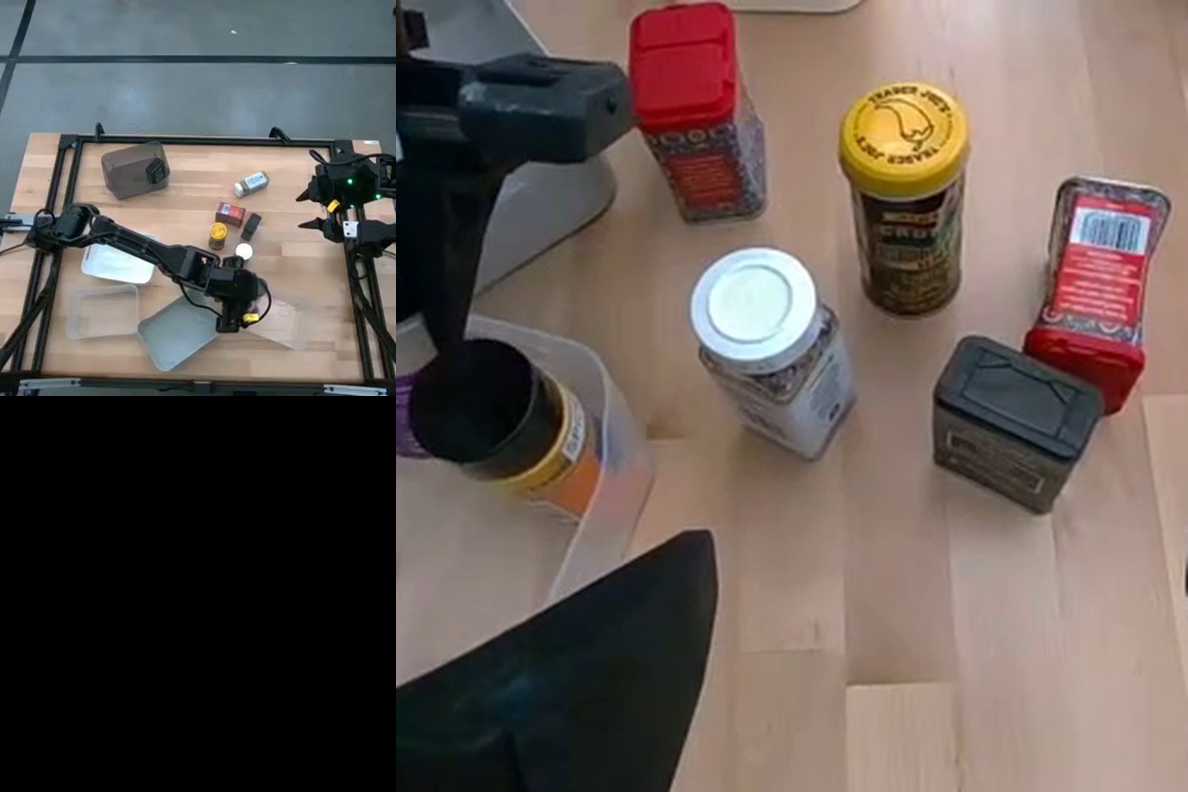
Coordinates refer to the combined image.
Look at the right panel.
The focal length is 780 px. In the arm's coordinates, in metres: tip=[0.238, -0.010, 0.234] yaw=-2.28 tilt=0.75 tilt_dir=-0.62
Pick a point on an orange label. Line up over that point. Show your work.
Orange label: at (512, 434)
Where the gripper would land: (944, 689)
Gap right in the image: about -0.143 m
Gap up in the image: about 0.074 m
Image right, in the arm's axes = (cos(yaw), sin(yaw)) = (cos(-2.28), sin(-2.28)) = (-0.651, -0.759)
Image up, in the arm's axes = (-sin(yaw), cos(yaw)) = (0.759, -0.651)
Move = gap right * image right + gap up * image up = -0.143 * (-0.651, -0.759) + 0.074 * (0.759, -0.651) = (0.149, 0.060) m
Goal = tip + move = (0.238, -0.010) + (0.149, 0.060) = (0.387, 0.050) m
Distance to move = sqrt(0.149^2 + 0.060^2) = 0.161 m
Lined up already (within 0.02 m)? 0.161 >= 0.02, so no
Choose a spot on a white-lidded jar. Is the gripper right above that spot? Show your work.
White-lidded jar: at (762, 349)
Where the gripper would land: (944, 689)
Gap right in the image: about -0.059 m
Gap up in the image: about 0.104 m
Image right, in the arm's axes = (cos(yaw), sin(yaw)) = (cos(-2.28), sin(-2.28)) = (-0.651, -0.759)
Image up, in the arm's axes = (-sin(yaw), cos(yaw)) = (0.759, -0.651)
Move = gap right * image right + gap up * image up = -0.059 * (-0.651, -0.759) + 0.104 * (0.759, -0.651) = (0.117, -0.023) m
Goal = tip + move = (0.238, -0.010) + (0.117, -0.023) = (0.355, -0.033) m
Distance to move = sqrt(0.117^2 + (-0.023)^2) = 0.119 m
Lined up (within 0.02 m)? 0.119 >= 0.02, so no
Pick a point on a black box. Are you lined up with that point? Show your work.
Black box: at (1011, 419)
Where the gripper would land: (944, 689)
Gap right in the image: about 0.027 m
Gap up in the image: about 0.087 m
Image right, in the arm's axes = (cos(yaw), sin(yaw)) = (cos(-2.28), sin(-2.28)) = (-0.651, -0.759)
Image up, in the arm's axes = (-sin(yaw), cos(yaw)) = (0.759, -0.651)
Move = gap right * image right + gap up * image up = 0.027 * (-0.651, -0.759) + 0.087 * (0.759, -0.651) = (0.048, -0.077) m
Goal = tip + move = (0.238, -0.010) + (0.048, -0.077) = (0.286, -0.087) m
Distance to move = sqrt(0.048^2 + (-0.077)^2) = 0.091 m
Lined up (within 0.02 m)? 0.091 >= 0.02, so no
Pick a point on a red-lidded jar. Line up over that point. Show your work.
Red-lidded jar: at (690, 109)
Where the gripper would land: (944, 689)
Gap right in the image: about -0.102 m
Gap up in the image: about 0.233 m
Image right, in the arm's axes = (cos(yaw), sin(yaw)) = (cos(-2.28), sin(-2.28)) = (-0.651, -0.759)
Image up, in the arm's axes = (-sin(yaw), cos(yaw)) = (0.759, -0.651)
Move = gap right * image right + gap up * image up = -0.102 * (-0.651, -0.759) + 0.233 * (0.759, -0.651) = (0.243, -0.074) m
Goal = tip + move = (0.238, -0.010) + (0.243, -0.074) = (0.481, -0.084) m
Distance to move = sqrt(0.243^2 + (-0.074)^2) = 0.254 m
Lined up already (within 0.02 m)? 0.254 >= 0.02, so no
